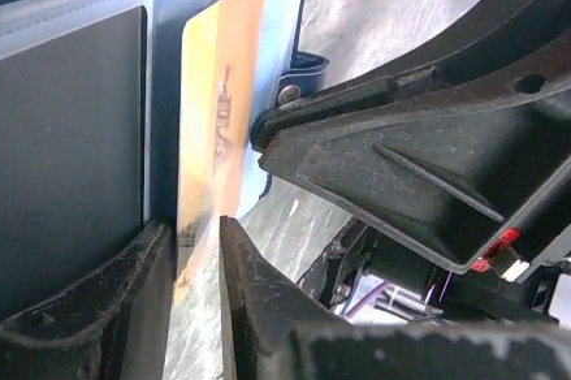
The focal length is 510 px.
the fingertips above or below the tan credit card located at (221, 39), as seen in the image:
below
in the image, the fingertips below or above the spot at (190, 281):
above
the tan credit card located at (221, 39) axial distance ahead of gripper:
23 millimeters
